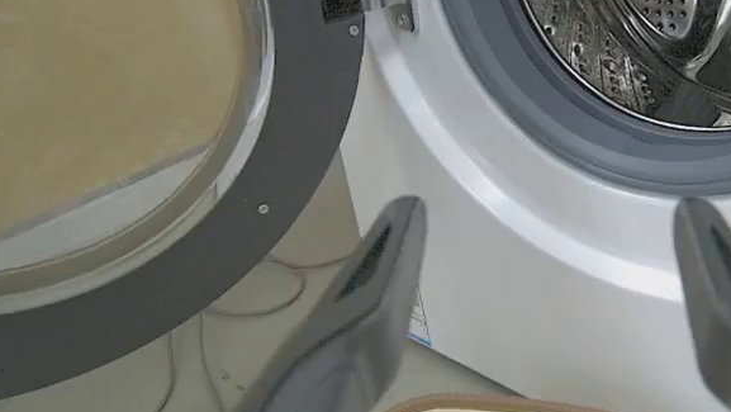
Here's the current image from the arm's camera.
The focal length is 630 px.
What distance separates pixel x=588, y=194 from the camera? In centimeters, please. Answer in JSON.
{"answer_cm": 46.2}
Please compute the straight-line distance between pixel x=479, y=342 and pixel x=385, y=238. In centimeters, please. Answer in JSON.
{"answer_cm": 56.8}
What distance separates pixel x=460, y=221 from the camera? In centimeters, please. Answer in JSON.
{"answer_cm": 56.4}
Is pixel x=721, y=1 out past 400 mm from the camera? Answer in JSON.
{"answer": true}
